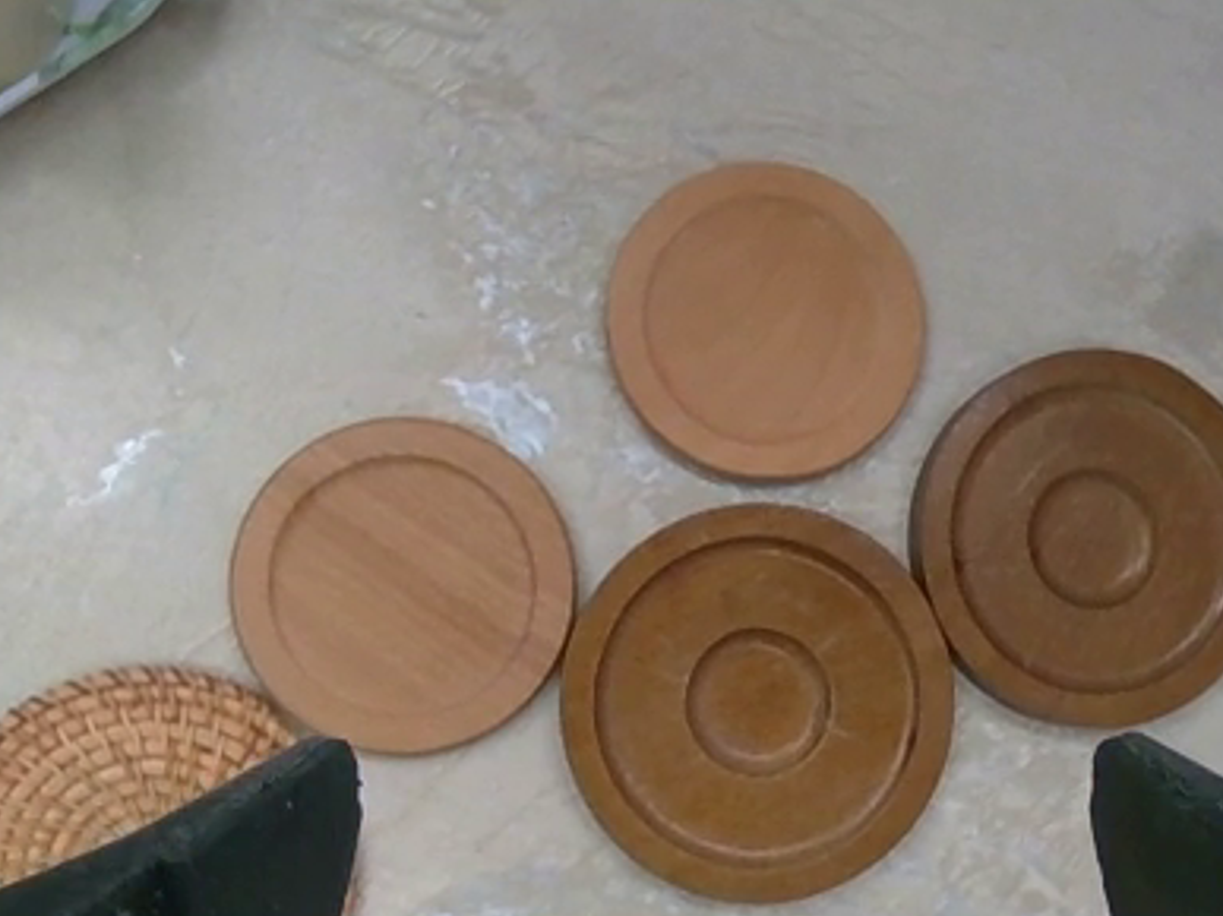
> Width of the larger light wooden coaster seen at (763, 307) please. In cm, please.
9
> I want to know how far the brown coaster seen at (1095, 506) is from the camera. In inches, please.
14
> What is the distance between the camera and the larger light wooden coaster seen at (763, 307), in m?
0.35
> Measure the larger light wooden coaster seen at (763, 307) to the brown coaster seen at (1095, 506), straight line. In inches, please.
4
